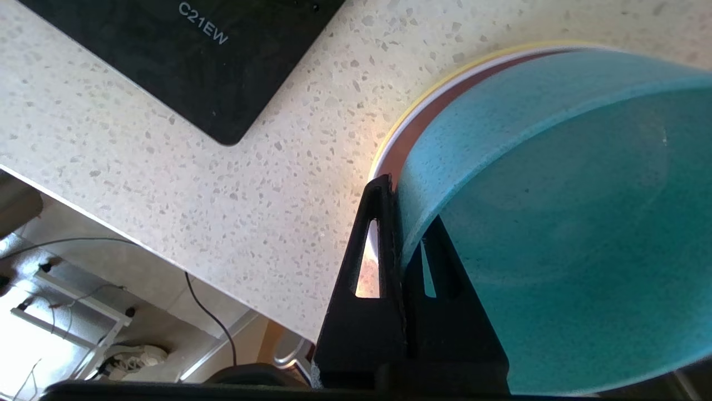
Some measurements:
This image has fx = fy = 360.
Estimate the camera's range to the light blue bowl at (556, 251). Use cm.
about 15.9 centimeters
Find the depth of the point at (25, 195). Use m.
about 1.131 meters
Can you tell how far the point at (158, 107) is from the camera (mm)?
about 176 millimeters
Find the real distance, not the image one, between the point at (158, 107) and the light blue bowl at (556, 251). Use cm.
about 19.8 centimeters
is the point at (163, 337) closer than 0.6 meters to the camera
no
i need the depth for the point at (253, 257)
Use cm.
about 22.9 centimeters
